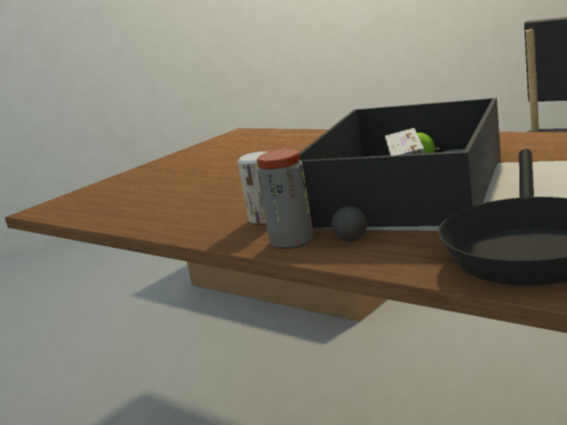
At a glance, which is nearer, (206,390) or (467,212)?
(467,212)

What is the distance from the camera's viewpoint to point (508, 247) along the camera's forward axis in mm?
1027

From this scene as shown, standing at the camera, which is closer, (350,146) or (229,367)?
(350,146)

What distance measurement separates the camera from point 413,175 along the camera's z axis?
1145 millimetres

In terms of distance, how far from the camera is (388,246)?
111.7cm

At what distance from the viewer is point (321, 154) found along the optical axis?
4.426ft

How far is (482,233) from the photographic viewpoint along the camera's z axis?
1.080 metres

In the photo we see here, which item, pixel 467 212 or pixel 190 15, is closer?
pixel 467 212

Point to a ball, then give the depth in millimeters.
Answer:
(349, 224), 1130 millimeters

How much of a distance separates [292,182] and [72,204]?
2.387 ft

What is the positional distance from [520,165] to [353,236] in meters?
0.309

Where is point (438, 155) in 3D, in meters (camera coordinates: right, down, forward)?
(0.241, -0.089, 1.118)

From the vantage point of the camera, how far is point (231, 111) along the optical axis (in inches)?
147.35

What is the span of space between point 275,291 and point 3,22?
6.293 feet

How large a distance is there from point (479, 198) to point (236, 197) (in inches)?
20.59

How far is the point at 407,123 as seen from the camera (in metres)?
1.524

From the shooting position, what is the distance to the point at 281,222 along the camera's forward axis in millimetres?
1156

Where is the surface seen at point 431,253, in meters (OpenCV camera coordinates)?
(0.218, 0.061, 1.065)
